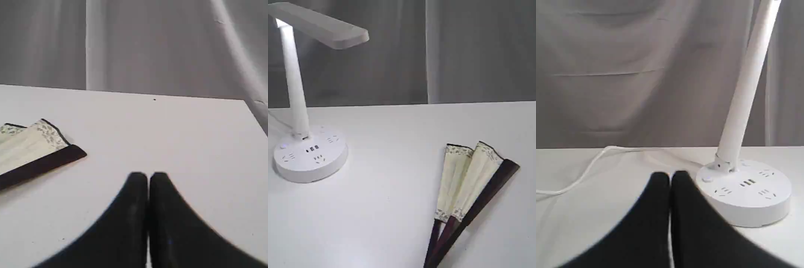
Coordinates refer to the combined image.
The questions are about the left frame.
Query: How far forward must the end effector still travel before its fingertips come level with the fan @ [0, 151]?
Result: 12.7 inches
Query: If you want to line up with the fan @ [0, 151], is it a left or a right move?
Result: left
